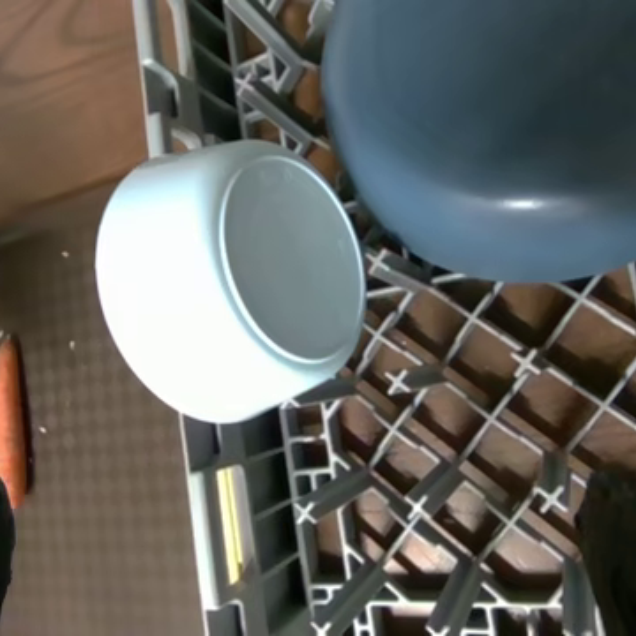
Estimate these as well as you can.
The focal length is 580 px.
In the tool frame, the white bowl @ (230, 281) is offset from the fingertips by 24 mm to the left, 3 mm up and 102 mm forward.
